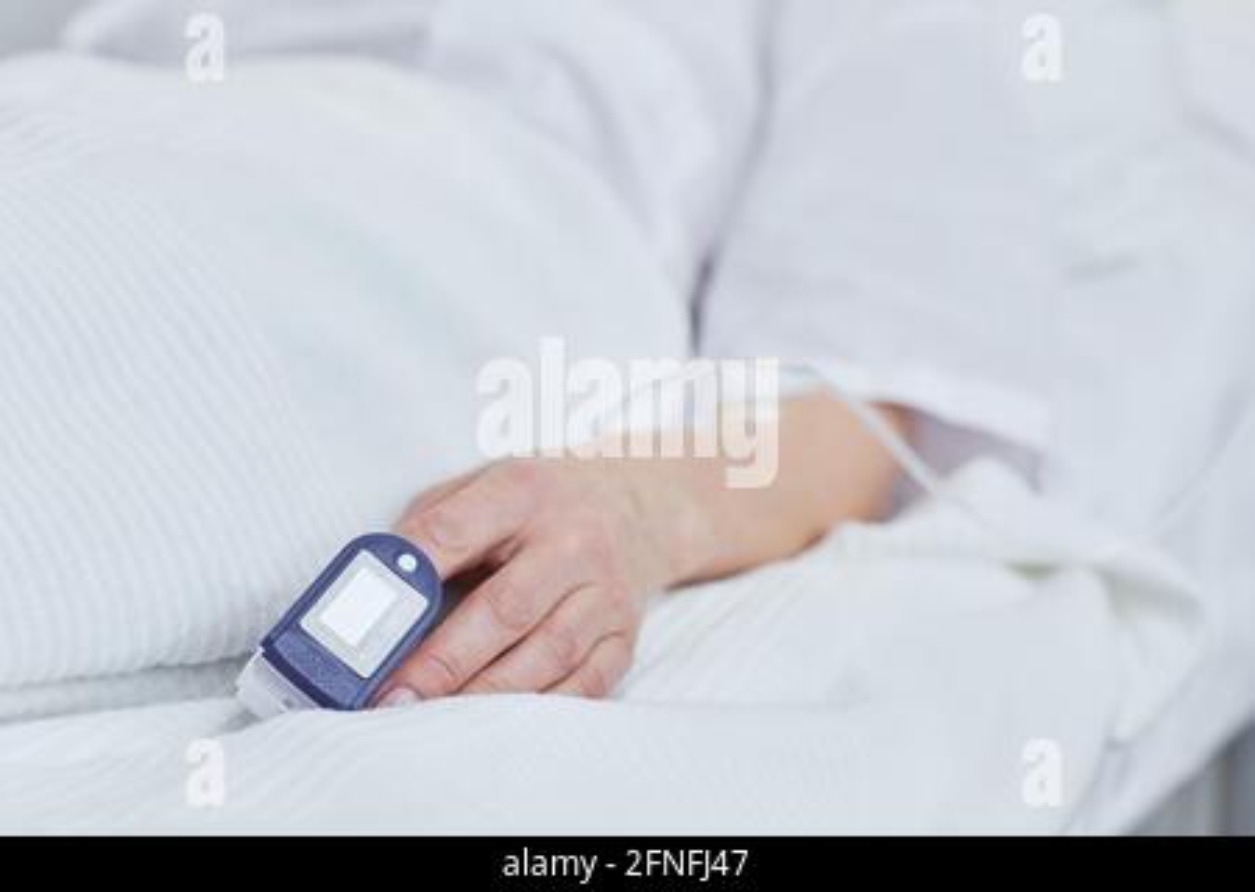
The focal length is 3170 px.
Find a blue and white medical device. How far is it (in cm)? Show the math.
Position in the image: (347, 631)
Endpoints: (252, 712), (428, 558)
Apparent size = √((428 - 252)² + (712 - 558)²) = 234 px
Physical size ≈ 5.7 cm
Distance from the camera = focal length · physical size / apparent size = 3170 · 5.7 / 234 = 77.2 cm
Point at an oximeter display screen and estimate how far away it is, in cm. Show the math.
Position in the image: (363, 614)
Endpoints: (330, 650), (397, 578)
Apparent size = √((397 - 330)² + (650 - 578)²) = 98 px
Physical size ≈ 2.4 cm
Distance from the camera = focal length · physical size / apparent size = 3170 · 2.4 / 98 = 77.6 cm
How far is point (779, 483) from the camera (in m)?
1.006
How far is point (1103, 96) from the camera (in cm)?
115.8
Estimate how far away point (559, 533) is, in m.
0.865
